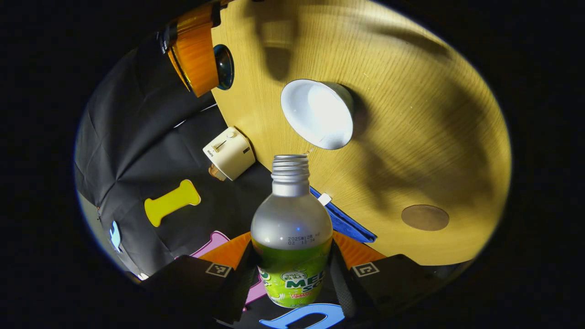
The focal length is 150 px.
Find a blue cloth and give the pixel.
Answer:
[348,223]

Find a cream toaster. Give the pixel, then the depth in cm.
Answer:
(230, 153), 43.9 cm

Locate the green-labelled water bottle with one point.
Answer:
[291, 237]

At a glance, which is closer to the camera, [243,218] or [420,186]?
[420,186]

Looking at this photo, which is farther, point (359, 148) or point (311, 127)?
point (359, 148)

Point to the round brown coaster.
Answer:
(425,217)

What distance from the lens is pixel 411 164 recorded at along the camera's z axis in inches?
4.81

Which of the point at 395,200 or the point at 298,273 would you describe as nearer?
the point at 298,273

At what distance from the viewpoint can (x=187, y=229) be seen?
36.6cm

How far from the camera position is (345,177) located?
0.248 metres

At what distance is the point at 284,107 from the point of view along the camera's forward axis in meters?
0.131

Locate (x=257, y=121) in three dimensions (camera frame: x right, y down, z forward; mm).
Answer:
(-90, -121, 326)

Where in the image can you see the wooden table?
(411, 114)

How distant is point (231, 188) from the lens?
50.7cm

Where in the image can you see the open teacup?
(319, 114)

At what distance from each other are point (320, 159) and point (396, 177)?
0.141 metres

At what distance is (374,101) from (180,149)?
0.774 metres

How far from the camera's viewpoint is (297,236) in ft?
0.256

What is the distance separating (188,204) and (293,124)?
1.736 ft

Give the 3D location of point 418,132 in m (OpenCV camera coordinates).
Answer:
(0.108, -0.034, 0.092)

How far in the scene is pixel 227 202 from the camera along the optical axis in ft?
1.545

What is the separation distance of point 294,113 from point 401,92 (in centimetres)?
10.2

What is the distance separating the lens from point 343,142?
11.5 centimetres
